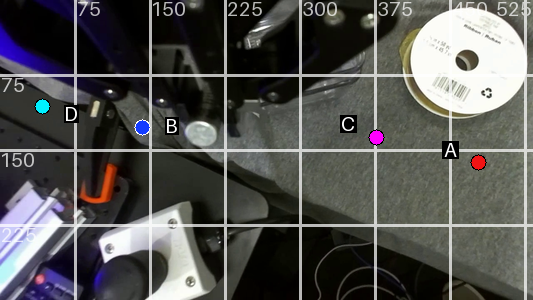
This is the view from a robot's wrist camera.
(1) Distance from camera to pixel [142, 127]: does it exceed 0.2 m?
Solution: yep
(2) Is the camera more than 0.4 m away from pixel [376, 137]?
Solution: nope
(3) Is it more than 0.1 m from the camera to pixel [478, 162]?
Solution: yep
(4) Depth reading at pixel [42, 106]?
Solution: About 0.349 m.
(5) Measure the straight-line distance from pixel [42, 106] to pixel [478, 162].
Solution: ~0.464 m
